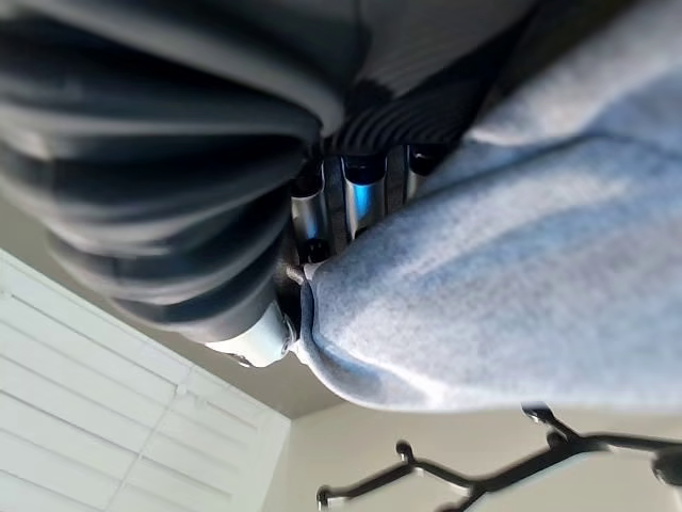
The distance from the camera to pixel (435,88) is 7.5 cm.
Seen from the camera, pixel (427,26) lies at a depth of 6.1 cm.
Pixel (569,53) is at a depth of 6.1 cm.
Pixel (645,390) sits 6.5 cm from the camera.
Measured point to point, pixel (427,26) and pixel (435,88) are 1.6 cm apart.
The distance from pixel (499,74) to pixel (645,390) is 7.0 cm.
